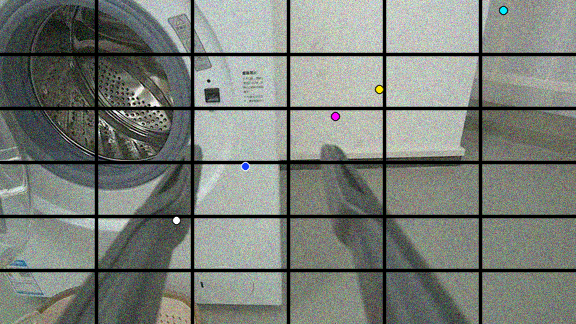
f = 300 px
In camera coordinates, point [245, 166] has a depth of 0.49 m.
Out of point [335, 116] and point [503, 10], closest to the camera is point [335, 116].
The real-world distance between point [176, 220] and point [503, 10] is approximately 1.74 m.
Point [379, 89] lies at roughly 1.05 m from the camera.
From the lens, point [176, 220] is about 0.09 m away.
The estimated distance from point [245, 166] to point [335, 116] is 0.66 m.
